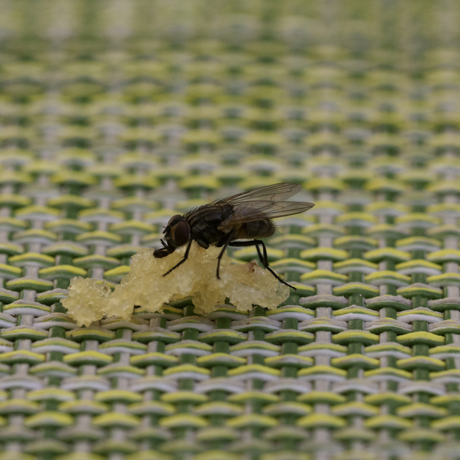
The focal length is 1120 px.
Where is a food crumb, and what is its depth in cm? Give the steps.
Pixel: (176, 287)
Edge pixels: (62, 301), (287, 287)
Span in the image = √((287 − 62)² + (301 − 287)²) = 225 px
Real span ≈ 1.0 cm
Depth = focal length × real span / span in the image = 1120 × 1.0 / 225 = 5.0 cm
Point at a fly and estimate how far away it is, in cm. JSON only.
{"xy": [232, 223], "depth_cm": 5.3}
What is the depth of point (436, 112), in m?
0.067
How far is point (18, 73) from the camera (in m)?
0.069
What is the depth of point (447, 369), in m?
0.050
